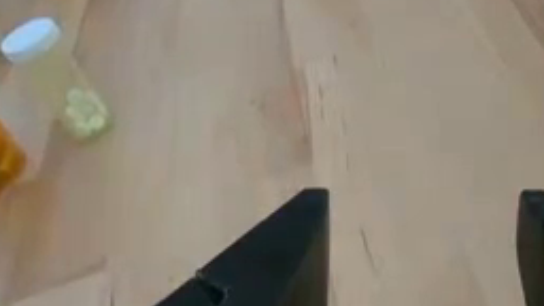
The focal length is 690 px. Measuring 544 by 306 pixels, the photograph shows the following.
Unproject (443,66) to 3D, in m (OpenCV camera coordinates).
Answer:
(0.078, -0.039, 0.304)

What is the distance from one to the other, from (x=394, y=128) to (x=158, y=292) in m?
0.114

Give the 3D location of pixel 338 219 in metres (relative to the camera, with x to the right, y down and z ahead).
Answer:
(0.026, 0.025, 0.264)

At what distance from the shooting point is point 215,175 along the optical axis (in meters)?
0.312

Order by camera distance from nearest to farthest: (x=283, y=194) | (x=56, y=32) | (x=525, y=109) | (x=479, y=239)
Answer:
(x=479, y=239) < (x=525, y=109) < (x=283, y=194) < (x=56, y=32)

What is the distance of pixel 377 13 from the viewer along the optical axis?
356 millimetres

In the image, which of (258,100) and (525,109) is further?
(258,100)

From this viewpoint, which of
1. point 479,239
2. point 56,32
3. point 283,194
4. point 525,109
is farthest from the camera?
point 56,32

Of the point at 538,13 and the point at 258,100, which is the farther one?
the point at 258,100

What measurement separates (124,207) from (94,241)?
0.064ft

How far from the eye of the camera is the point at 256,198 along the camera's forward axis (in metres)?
0.290

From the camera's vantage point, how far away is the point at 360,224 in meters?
0.258

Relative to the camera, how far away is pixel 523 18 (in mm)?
307

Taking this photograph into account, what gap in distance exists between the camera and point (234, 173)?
0.308 metres

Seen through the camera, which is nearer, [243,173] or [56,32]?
[243,173]

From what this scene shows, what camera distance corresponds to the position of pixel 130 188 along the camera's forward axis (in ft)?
1.081

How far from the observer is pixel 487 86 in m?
0.283

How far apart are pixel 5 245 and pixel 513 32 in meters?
0.251

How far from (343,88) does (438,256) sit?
0.366ft

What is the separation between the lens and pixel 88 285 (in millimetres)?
292

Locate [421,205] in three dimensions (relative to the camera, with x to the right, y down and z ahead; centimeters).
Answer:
(5.6, 1.9, 25.3)

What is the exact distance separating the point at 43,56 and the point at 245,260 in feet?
0.937

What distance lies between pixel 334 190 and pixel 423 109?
0.175 ft
